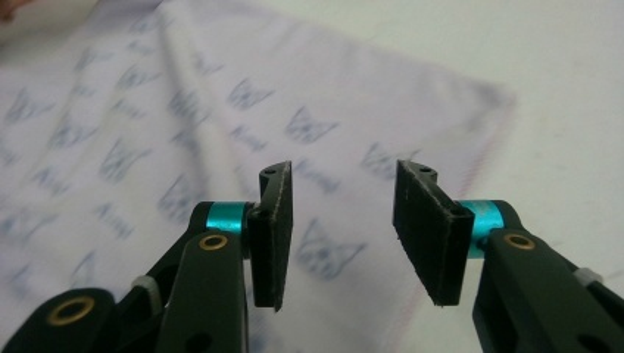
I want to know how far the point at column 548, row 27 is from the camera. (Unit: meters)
It's roughly 0.242 m from the lens.
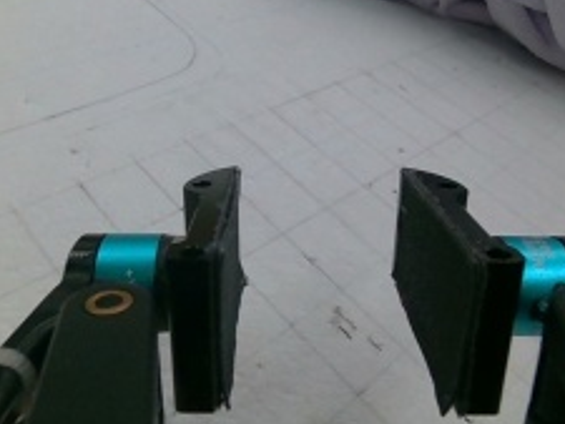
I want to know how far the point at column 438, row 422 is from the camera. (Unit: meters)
It's roughly 0.133 m from the lens.
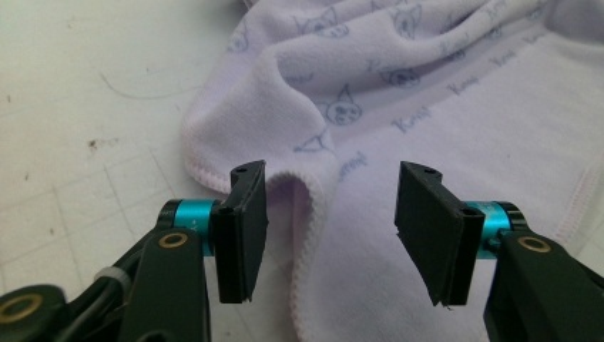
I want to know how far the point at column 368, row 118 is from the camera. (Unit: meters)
It's roughly 0.156 m from the lens.
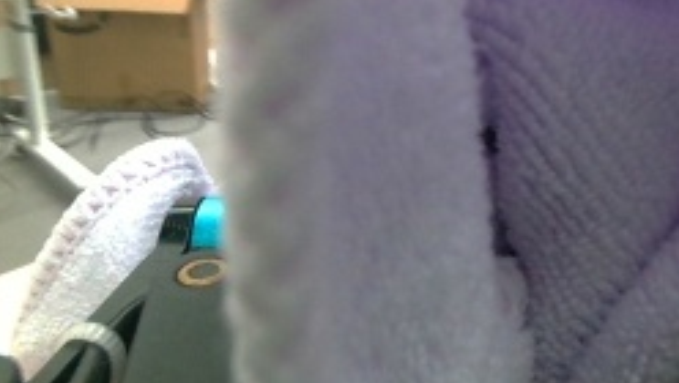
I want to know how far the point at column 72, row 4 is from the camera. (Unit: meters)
It's roughly 2.040 m from the lens.
